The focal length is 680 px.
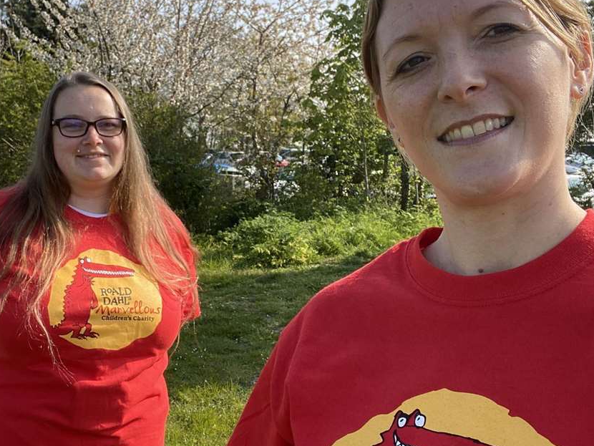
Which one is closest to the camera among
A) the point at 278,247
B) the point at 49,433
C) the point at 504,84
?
the point at 504,84

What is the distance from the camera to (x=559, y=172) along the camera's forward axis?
3.87ft

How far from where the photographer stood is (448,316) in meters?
1.12

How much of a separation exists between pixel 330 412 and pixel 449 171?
0.46m

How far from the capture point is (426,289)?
1184mm

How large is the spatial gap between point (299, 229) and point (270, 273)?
1.68m

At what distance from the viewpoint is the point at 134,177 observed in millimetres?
2843

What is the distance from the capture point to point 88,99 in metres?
2.82

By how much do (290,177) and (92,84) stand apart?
10838mm

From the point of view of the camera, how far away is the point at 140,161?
2929 millimetres

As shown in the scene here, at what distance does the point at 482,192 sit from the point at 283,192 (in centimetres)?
1258

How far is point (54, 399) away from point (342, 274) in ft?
24.2

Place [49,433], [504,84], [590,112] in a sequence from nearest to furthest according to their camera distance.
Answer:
[504,84] → [49,433] → [590,112]

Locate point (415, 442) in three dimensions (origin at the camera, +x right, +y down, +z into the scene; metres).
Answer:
(0.18, 0.33, 1.04)

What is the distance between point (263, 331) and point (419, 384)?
6390 mm

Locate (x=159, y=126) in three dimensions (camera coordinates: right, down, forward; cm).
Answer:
(-264, -185, 1275)

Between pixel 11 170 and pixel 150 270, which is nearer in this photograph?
pixel 150 270

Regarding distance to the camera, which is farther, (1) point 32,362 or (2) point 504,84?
(1) point 32,362

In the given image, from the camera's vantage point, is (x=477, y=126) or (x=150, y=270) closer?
(x=477, y=126)

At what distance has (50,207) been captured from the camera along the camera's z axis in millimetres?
2574

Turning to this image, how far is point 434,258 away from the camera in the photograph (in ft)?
4.22

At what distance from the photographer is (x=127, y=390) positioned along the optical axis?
2340 millimetres

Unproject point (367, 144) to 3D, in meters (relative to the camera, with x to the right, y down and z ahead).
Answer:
(1.38, -1.54, 13.50)
